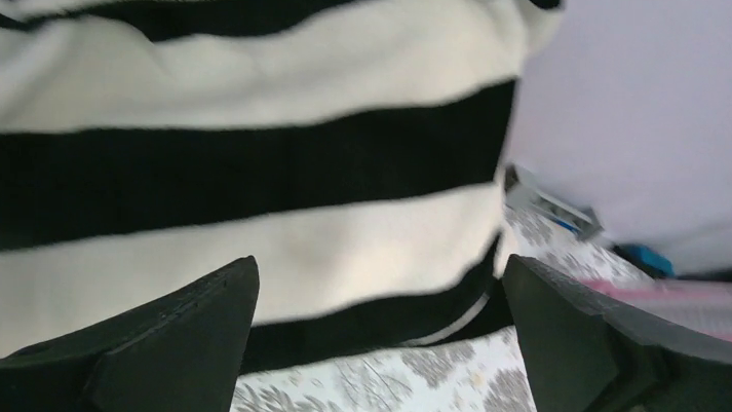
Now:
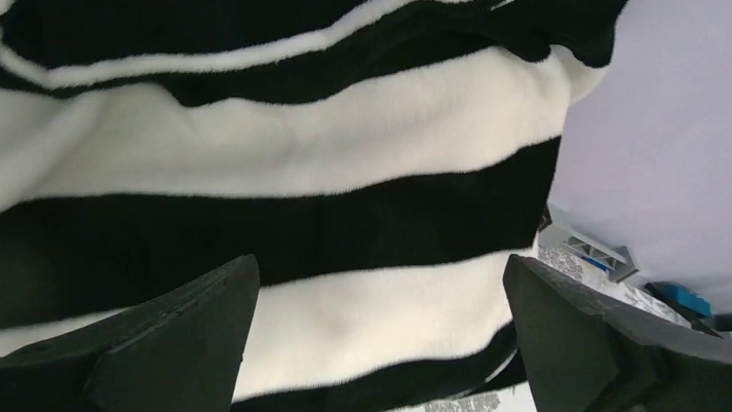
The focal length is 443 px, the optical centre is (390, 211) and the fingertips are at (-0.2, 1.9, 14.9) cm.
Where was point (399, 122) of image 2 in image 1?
[361, 53]
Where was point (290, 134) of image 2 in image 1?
[256, 65]
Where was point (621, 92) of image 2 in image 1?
[577, 44]
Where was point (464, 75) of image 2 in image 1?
[421, 5]
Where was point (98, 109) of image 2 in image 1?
[65, 41]
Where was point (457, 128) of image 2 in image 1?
[417, 61]
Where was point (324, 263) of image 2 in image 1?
[295, 196]
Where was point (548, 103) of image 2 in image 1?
[504, 43]
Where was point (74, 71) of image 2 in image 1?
out of view
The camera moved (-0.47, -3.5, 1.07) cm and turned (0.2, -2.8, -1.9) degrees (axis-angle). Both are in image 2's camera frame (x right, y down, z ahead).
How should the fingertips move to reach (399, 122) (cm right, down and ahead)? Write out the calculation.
Match in image 1: (361, 53)
Lens distortion: small
Without the rotation = (361, 53) rotated by (-0.2, 2.8, 1.9) degrees = (388, 54)
Shift in y = 54 - 122 = -68 px
Pixels from centre = 54 - 211 = -157 px
Depth = (focal length × move down - pixels from centre × move ahead) / shift = (443 × (-3.5) - (-157) × 1.07) / (-68) = (-1550.5 - (-167.99)) / (-68) = -1382.51 / (-68) = 20.3 cm
Right of the camera = (x - centre x) × depth / focal length = (399 - 390) × 20.3 / 443 = 0.4 cm
Down from the camera = (y - centre y) × depth / focal length = (122 - 211) × 20.3 / 443 = -4.1 cm
From the fingertips = (right, down, depth) - fingertips = (0.4, -4.1, 20.3) - (-0.2, 1.9, 14.9) = (0.6, -6.0, 5.4) cm
If I closed now, would that point be between the fingertips? no
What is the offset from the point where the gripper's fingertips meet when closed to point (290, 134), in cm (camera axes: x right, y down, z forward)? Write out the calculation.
Match in image 1: (256, 65)
Lens distortion: small
Without the rotation = (256, 65) rotated by (-0.2, 2.8, 1.9) degrees = (284, 65)
Shift in y = 65 - 134 = -69 px
Pixels from centre = 65 - 211 = -146 px
Depth = (focal length × move down - pixels from centre × move ahead) / shift = (443 × (-3.5) - (-146) × 1.07) / (-69) = (-1550.5 - (-156.22)) / (-69) = -1394.28 / (-69) = 20.2 cm
Right of the camera = (x - centre x) × depth / focal length = (290 - 390) × 20.2 / 443 = -4.6 cm
Down from the camera = (y - centre y) × depth / focal length = (134 - 211) × 20.2 / 443 = -3.5 cm
From the fingertips = (right, down, depth) - fingertips = (-4.6, -3.5, 20.2) - (-0.2, 1.9, 14.9) = (-4.4, -5.4, 5.3) cm
If I closed now, would that point be between the fingertips? no
